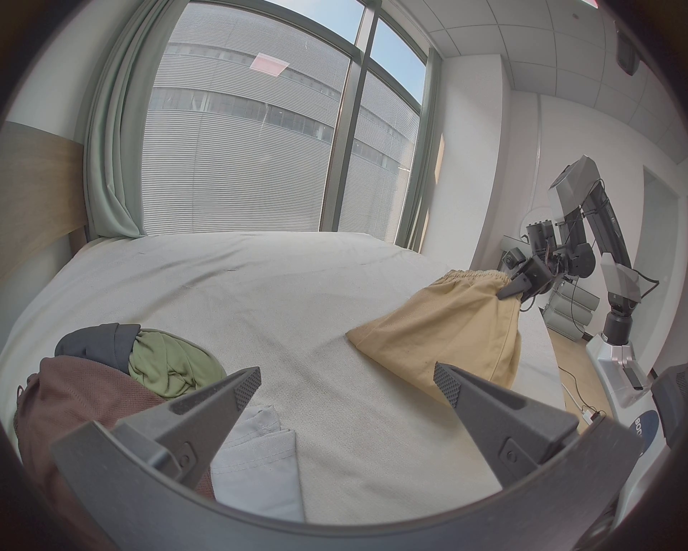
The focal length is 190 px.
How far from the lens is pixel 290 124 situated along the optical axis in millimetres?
1025

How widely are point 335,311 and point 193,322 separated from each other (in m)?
0.284

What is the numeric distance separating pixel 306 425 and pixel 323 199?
1521 mm

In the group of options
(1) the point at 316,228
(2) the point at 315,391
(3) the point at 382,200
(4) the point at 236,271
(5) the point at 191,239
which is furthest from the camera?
(3) the point at 382,200

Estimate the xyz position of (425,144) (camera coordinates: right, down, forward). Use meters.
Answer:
(0.896, -1.436, 1.662)

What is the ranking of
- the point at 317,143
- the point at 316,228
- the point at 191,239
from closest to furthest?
the point at 191,239
the point at 317,143
the point at 316,228

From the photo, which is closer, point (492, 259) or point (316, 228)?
point (316, 228)

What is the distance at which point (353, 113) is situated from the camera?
1150 mm

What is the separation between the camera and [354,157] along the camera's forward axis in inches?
54.40

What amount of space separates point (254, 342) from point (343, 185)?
1.397 metres

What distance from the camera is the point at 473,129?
1399 millimetres

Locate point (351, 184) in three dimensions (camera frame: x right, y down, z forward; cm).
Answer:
(6.8, -77.4, 147.5)

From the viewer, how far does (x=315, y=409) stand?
19.5 cm

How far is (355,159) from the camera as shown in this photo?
139.6 centimetres

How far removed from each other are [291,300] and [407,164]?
2.073m

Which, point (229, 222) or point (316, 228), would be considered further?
point (316, 228)

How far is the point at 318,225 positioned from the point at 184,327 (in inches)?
53.87

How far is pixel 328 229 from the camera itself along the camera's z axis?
1.506 meters

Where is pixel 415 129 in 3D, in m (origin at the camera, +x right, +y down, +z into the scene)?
(0.810, -1.652, 1.678)

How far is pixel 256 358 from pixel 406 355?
0.711ft

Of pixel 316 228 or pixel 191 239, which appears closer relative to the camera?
pixel 191 239

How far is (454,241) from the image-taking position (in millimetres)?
1834

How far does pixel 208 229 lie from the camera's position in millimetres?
931
